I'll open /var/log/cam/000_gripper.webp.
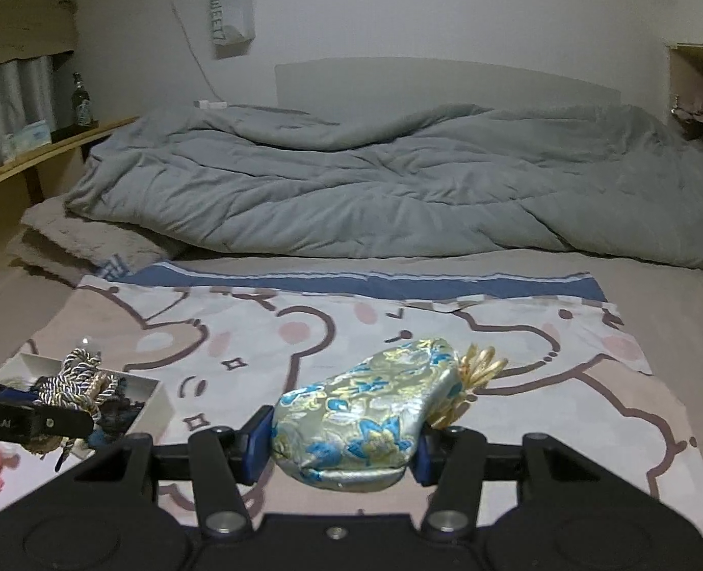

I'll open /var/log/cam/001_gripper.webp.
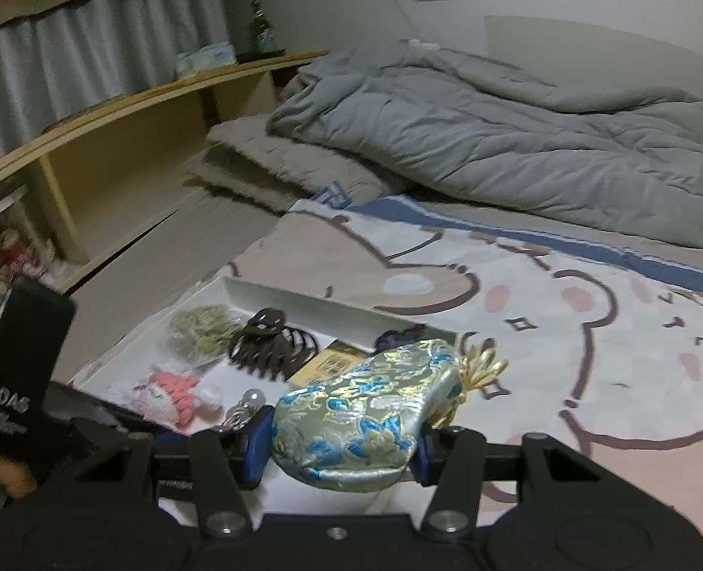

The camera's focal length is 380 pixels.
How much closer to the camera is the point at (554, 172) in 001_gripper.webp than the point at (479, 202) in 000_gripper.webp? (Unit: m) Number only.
0.117
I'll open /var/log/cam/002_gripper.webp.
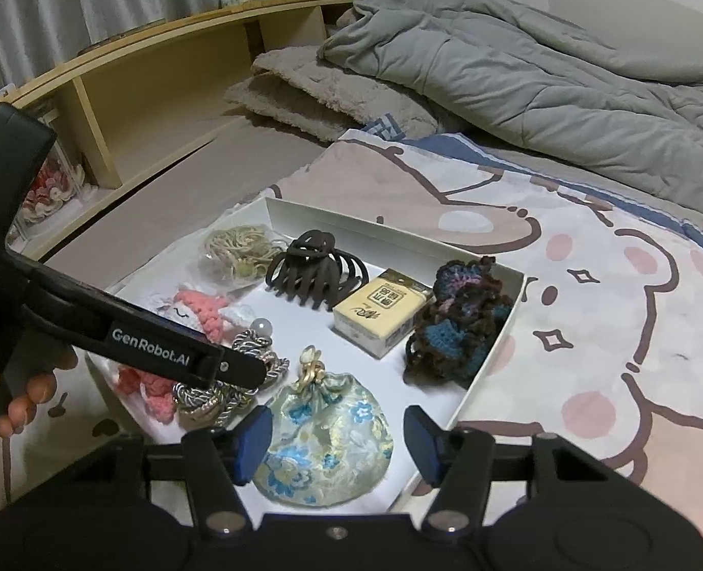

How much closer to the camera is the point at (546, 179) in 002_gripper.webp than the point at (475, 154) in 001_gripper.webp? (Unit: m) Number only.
0.190
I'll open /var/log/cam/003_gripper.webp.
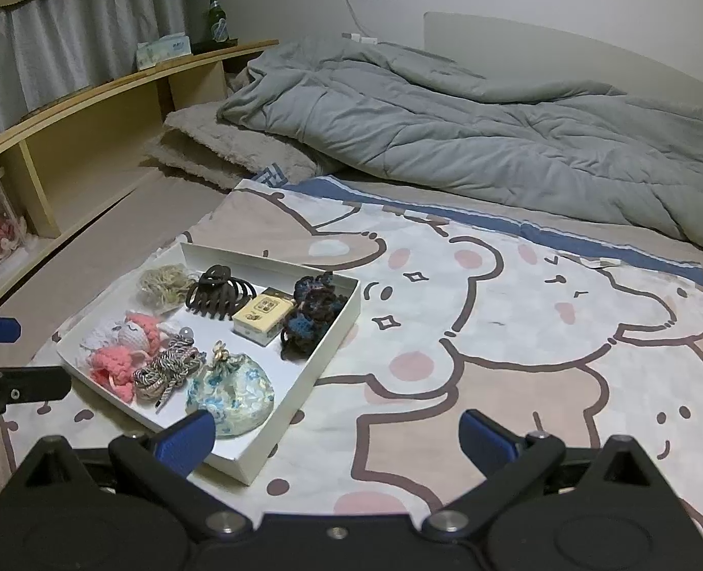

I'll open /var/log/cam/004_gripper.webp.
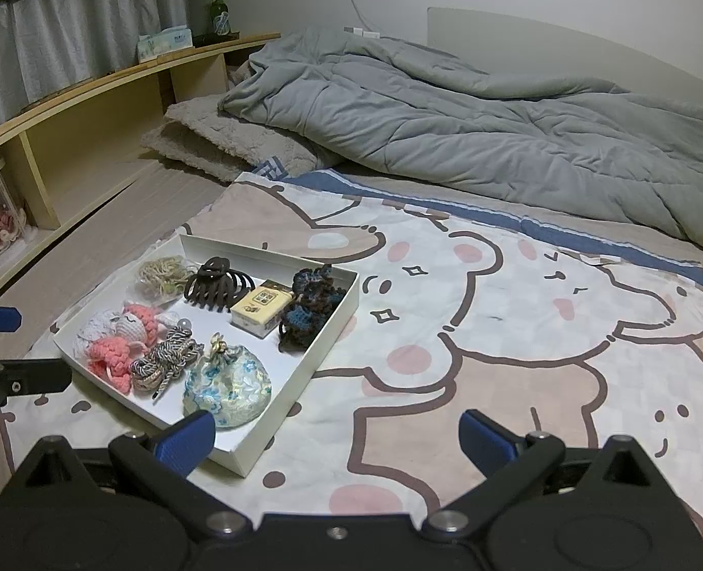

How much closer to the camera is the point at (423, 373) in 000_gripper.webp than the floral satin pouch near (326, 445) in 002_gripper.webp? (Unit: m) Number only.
0.092
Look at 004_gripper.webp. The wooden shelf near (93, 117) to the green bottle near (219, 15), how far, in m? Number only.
0.636
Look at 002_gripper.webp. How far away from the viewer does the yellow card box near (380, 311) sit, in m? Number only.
0.301
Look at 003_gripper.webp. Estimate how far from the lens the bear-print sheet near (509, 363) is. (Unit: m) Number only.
0.401
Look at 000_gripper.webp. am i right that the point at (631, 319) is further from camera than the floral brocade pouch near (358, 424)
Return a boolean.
true
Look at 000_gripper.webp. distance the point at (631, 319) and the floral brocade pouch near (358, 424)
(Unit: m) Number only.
0.594
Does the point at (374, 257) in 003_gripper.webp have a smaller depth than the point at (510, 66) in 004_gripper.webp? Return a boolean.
true
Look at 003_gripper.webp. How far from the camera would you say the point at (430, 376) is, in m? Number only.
0.394
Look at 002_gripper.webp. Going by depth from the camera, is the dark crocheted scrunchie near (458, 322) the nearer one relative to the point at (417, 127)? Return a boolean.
true
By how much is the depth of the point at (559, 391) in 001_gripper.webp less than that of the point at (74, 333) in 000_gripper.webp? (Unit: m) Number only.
0.214
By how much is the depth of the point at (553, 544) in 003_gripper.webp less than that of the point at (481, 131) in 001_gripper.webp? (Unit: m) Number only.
0.629
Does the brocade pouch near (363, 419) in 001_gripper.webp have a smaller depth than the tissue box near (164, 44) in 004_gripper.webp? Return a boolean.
true
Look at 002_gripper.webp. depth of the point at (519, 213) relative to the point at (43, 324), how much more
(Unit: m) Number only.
0.323
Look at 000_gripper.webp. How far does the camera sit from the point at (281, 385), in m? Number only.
0.428
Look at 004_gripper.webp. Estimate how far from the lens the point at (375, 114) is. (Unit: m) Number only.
0.783
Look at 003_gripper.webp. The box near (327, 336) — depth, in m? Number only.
0.389
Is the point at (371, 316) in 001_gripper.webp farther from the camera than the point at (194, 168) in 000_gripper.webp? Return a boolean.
false
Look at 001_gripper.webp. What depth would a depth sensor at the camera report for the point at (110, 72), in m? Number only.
0.795
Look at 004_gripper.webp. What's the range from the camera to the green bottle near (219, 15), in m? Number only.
1.107
